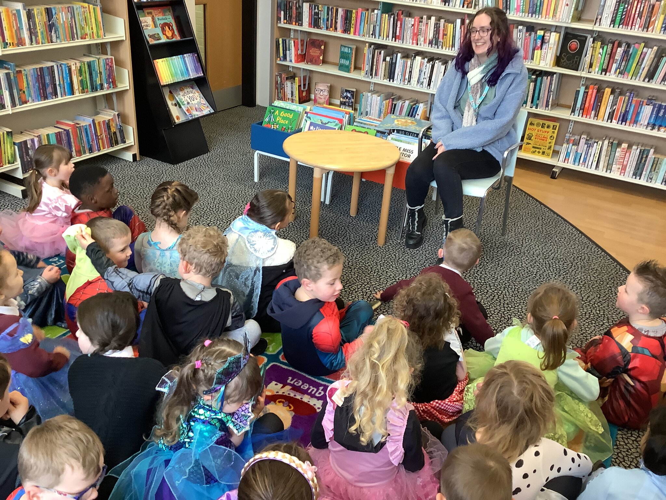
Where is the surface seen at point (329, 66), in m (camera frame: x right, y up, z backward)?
(-0.03, 1.87, -5.49)

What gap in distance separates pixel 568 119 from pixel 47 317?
13.9ft

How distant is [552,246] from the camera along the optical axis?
11.6 ft

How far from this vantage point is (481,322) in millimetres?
2387

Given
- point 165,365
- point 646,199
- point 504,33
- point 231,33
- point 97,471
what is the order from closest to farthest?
point 97,471, point 165,365, point 504,33, point 646,199, point 231,33

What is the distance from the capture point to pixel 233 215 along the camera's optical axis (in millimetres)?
3566

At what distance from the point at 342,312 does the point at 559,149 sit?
10.6 ft

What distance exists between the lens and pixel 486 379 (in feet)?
5.06

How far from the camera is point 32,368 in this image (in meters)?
1.82

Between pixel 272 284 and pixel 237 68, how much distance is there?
4.04 meters

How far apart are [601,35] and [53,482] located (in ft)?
15.4

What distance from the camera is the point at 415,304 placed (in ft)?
6.07

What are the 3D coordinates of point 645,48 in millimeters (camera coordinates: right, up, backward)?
(2343, 1513, -4039)

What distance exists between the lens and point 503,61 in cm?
325

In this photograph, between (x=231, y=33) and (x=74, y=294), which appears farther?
(x=231, y=33)

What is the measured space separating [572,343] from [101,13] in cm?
373

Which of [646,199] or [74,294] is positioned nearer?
[74,294]

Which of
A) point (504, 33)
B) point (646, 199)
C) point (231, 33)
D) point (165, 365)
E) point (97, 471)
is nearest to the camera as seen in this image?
point (97, 471)

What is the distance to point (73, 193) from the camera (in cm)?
272

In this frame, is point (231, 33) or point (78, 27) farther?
point (231, 33)

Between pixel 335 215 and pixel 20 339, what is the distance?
2291 millimetres

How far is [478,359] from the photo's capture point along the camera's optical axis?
2.23 m

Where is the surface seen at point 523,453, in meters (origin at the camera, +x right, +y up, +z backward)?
(0.53, -0.57, -1.50)
